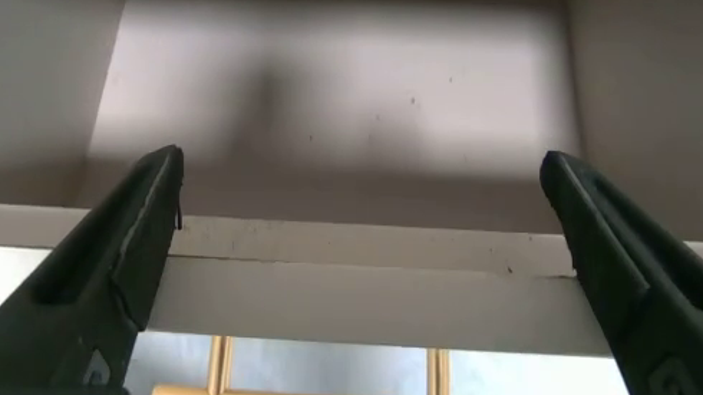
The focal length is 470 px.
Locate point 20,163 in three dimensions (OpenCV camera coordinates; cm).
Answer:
(-16.1, -1.7, 22.0)

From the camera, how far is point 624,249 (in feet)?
0.32

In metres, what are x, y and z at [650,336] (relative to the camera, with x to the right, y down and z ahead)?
(0.055, 0.025, 0.089)

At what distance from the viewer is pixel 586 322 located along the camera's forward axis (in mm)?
125

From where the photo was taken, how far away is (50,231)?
12.9cm

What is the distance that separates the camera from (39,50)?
0.735 ft

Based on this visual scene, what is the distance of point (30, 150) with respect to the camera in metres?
0.23

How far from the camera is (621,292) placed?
0.10 m

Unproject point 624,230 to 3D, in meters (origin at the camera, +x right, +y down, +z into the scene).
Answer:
(0.057, 0.007, 0.100)

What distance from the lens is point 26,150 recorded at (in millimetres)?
224

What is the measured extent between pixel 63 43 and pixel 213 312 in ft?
0.66

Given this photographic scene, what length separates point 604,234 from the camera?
102 mm

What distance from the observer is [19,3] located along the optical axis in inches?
8.18

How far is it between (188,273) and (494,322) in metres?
0.08
